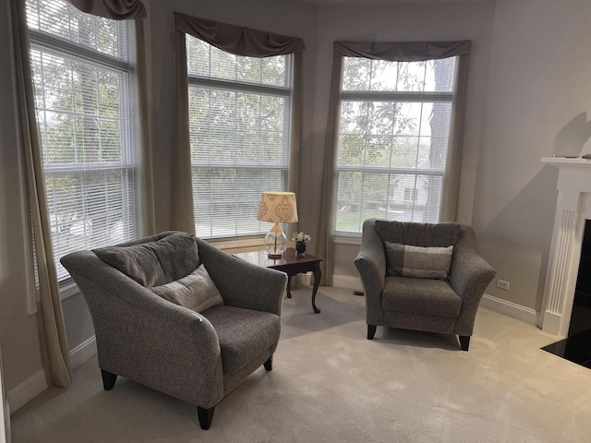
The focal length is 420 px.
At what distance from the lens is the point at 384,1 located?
13.3ft

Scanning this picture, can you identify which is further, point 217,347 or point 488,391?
point 488,391

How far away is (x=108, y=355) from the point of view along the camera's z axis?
2410 mm

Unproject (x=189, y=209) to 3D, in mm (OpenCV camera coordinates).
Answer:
(-937, -110, 3691)

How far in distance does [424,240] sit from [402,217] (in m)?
0.71

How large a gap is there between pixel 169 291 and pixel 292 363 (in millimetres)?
1051

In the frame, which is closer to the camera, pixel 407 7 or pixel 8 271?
pixel 8 271

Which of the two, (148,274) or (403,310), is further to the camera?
(403,310)

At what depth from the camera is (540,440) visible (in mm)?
2184

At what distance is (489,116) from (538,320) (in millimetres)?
1953

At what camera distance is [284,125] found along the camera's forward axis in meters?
4.27

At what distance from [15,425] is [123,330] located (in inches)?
27.0

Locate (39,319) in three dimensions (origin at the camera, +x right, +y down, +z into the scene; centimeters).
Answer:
(-150, 57, 244)

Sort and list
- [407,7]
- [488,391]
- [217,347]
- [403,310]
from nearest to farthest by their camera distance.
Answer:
1. [217,347]
2. [488,391]
3. [403,310]
4. [407,7]

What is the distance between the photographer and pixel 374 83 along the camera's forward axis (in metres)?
4.25

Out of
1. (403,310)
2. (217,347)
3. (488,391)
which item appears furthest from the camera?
(403,310)

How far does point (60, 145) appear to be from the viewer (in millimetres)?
2645

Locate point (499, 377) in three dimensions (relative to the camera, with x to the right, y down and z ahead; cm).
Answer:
(137, 105, 280)

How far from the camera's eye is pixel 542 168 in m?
3.67

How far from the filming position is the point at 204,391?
2125mm

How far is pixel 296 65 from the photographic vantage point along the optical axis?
163 inches

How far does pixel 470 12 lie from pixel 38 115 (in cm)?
379

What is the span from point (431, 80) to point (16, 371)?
411cm
